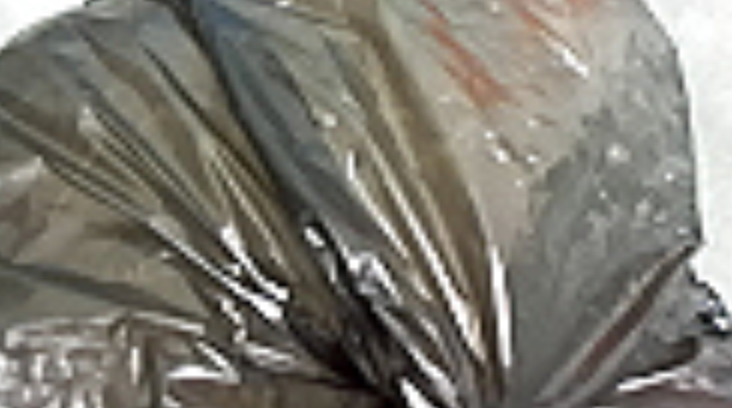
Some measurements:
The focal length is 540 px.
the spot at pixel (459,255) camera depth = 4.6 in
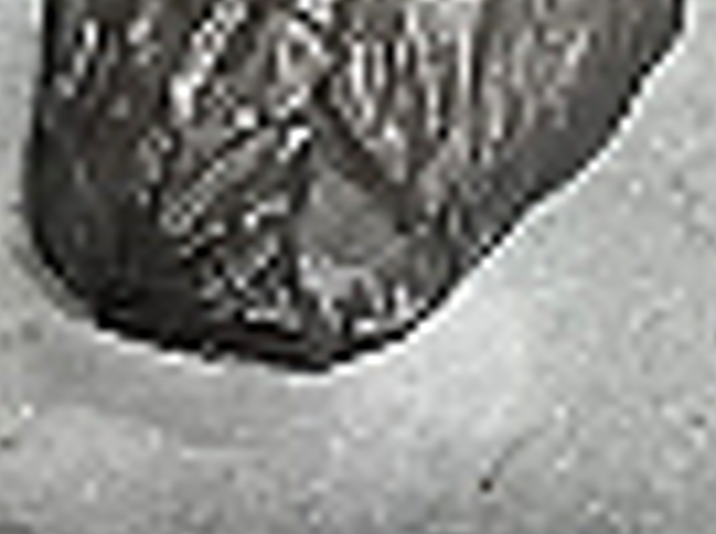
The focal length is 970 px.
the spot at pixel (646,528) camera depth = 30.8 in
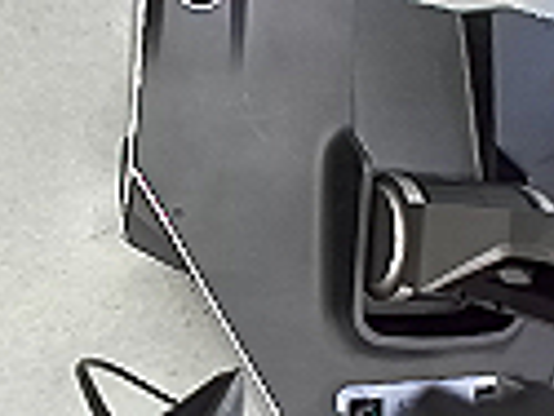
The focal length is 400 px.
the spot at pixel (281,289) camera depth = 16.0 in
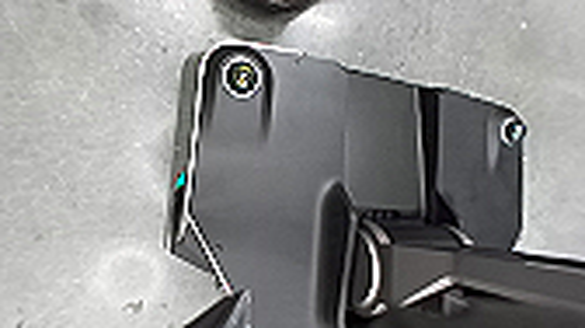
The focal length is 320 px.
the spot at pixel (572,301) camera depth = 9.7 in
